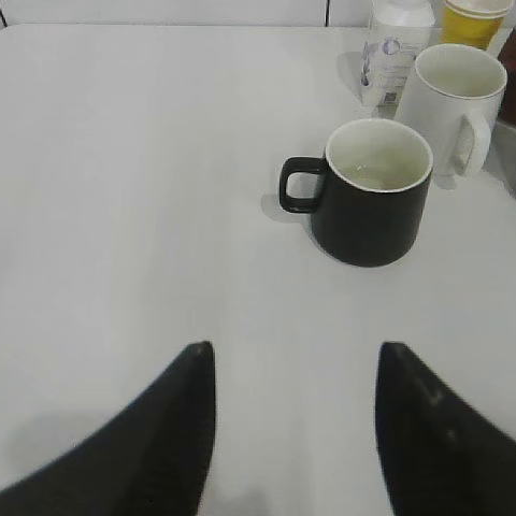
The estimated depth of the black cup from the camera is 37.5 cm.
For the black cup, the width is 10.9 cm.
